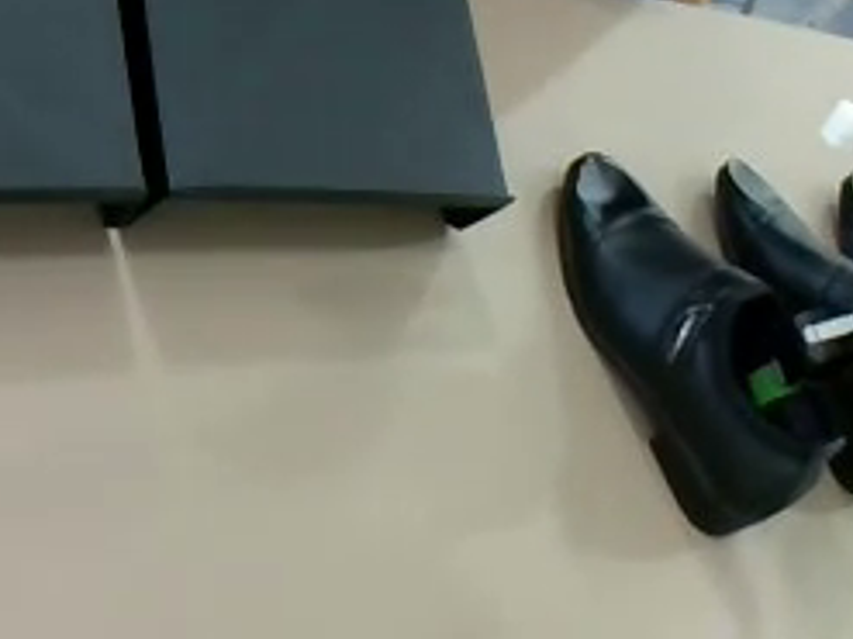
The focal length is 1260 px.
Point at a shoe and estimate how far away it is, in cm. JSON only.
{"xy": [692, 333], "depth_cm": 72.2}
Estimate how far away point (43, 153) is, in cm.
55.5
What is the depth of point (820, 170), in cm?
101.9
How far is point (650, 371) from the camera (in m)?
0.740
